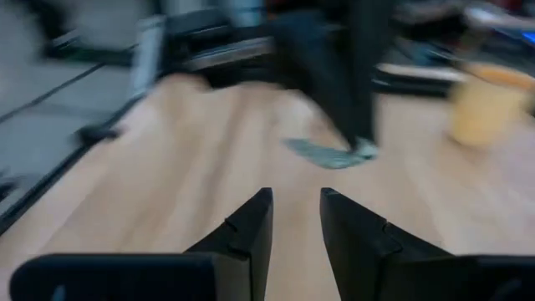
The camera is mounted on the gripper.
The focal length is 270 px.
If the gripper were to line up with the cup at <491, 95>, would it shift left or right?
right

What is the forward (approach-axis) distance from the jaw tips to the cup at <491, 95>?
26.9 centimeters

